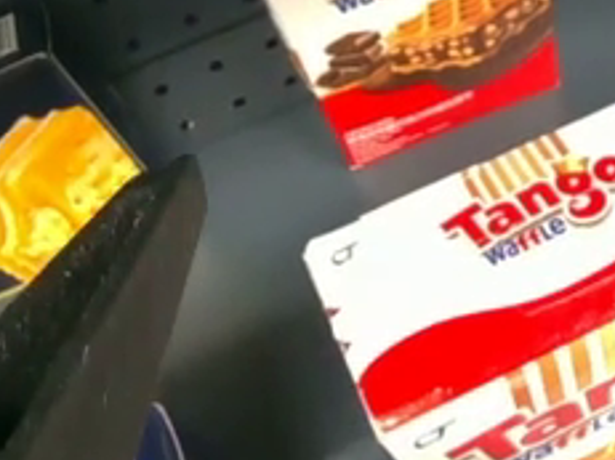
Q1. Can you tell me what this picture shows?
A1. A close-up view of a dark grey shelf holding red-and-white Tango Waffle boxes and another package with yellow-orange food pictured on it, with a dark gripper finger reaching in from the left.

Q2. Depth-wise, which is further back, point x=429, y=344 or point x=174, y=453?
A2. That's point x=174, y=453.

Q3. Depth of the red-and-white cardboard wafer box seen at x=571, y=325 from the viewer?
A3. The red-and-white cardboard wafer box seen at x=571, y=325 sits about 165 millimetres away.

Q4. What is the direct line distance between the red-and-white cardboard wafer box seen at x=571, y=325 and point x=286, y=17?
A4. I'd say 179 millimetres.

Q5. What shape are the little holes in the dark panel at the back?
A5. Small and round

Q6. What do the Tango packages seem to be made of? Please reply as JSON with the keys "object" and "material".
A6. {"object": "Tango packages", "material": "cardboard"}

